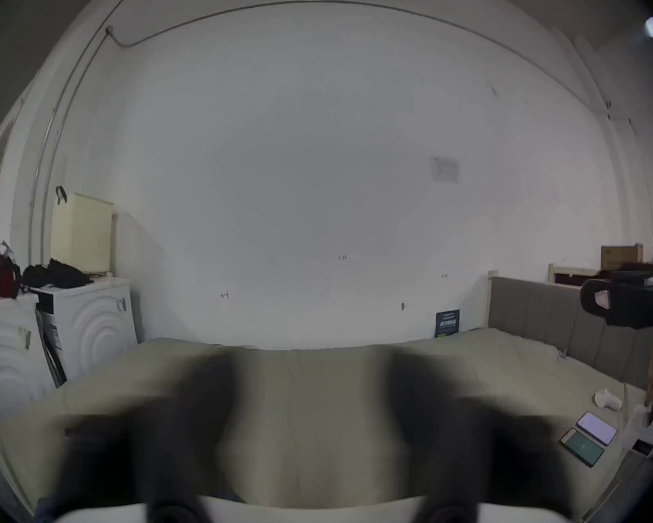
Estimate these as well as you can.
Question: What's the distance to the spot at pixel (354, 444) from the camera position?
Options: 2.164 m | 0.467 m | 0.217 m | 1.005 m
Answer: 0.467 m

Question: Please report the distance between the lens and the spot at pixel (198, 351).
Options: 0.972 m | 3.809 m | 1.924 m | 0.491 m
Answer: 0.972 m

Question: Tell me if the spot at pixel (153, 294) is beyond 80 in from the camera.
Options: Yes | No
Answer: No

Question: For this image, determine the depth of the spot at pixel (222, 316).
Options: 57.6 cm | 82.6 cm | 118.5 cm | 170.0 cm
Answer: 118.5 cm

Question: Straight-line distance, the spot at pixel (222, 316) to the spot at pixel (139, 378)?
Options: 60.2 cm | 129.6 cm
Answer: 60.2 cm

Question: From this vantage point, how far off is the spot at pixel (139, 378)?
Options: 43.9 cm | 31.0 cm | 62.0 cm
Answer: 62.0 cm

